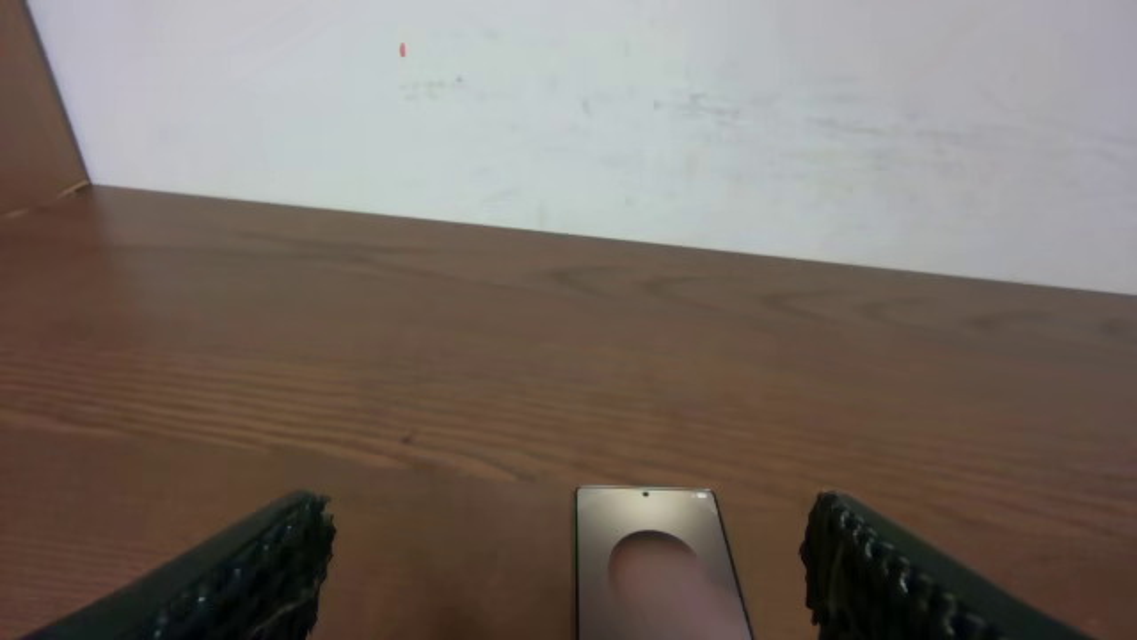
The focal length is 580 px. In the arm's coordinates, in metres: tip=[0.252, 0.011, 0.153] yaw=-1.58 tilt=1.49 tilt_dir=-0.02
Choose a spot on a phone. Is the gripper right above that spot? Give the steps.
Phone: at (658, 580)
Where the gripper would land: below the picture
Gap right in the picture ≈ 0.056 m
Gap up in the picture ≈ 0.107 m
Picture right, in the arm's axes = (cos(yaw), sin(yaw)) = (cos(-1.58), sin(-1.58)) = (-0.009, -1.000)
Picture up, in the arm's axes = (-sin(yaw), cos(yaw)) = (1.000, -0.009)
Move = gap right · picture right + gap up · picture up = 0.056 · (-0.009, -1.000) + 0.107 · (1.000, -0.009) = (0.106, -0.057) m
New position = tip + move = (0.252, 0.011) + (0.106, -0.057) = (0.358, -0.046) m
Length of the move = √(0.106² + (-0.057)²) = 0.120 m
Lined up (within 0.02 m)? 0.120 ≥ 0.02, so no
